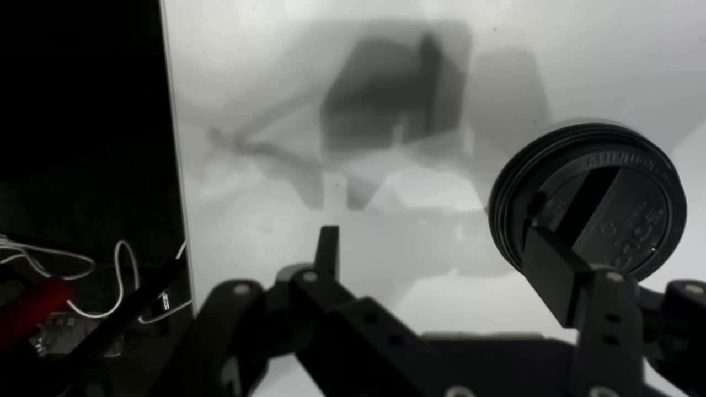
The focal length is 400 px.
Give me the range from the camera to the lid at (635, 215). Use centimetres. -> 16.0 cm.
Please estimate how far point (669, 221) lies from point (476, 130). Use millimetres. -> It's about 83 mm.
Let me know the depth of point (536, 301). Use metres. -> The camera is 0.202 m from point (536, 301).
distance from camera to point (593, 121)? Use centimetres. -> Roughly 17.0 cm.
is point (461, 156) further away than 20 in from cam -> No.
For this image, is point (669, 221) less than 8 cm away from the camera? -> No.
